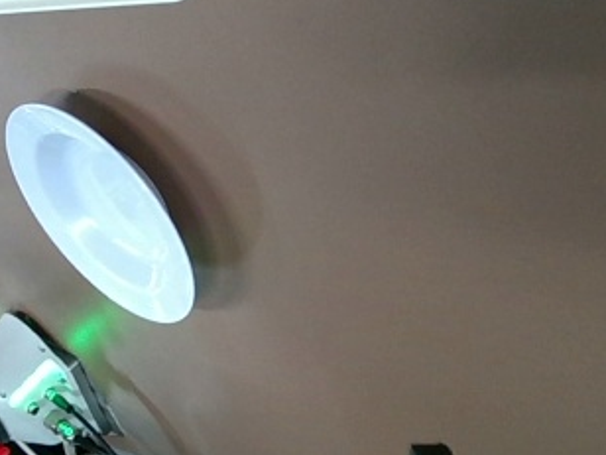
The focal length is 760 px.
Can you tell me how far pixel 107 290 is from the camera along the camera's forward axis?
27.31 inches

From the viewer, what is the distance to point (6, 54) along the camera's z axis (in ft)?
2.021

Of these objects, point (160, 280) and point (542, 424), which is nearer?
point (542, 424)

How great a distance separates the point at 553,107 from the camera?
1.099ft

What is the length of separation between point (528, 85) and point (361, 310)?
227 mm

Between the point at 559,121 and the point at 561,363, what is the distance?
0.157 meters

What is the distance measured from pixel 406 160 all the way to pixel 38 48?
0.329m

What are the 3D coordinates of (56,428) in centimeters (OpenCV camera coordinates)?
(-33.8, 27.3, 103.0)

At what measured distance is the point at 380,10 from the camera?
14.11 inches

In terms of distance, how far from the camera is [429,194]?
414 millimetres

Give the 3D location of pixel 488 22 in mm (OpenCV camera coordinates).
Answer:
(79, -88, 328)

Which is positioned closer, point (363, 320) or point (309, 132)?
point (309, 132)

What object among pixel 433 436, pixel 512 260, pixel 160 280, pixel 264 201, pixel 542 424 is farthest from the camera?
pixel 160 280

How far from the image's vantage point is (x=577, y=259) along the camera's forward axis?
0.381 m

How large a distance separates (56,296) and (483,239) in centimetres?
65.0

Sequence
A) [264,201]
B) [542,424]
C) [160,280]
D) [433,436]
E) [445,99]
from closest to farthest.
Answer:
[445,99]
[542,424]
[264,201]
[433,436]
[160,280]

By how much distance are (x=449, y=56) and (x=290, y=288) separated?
257mm

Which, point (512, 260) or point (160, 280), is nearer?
point (512, 260)

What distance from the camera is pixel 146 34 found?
48.2cm

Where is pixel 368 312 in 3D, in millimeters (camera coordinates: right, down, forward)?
(43, 56, 519)

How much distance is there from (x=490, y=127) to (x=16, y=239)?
67.8cm

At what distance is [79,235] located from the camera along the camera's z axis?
69.1cm

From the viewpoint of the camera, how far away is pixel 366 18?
36.7 centimetres
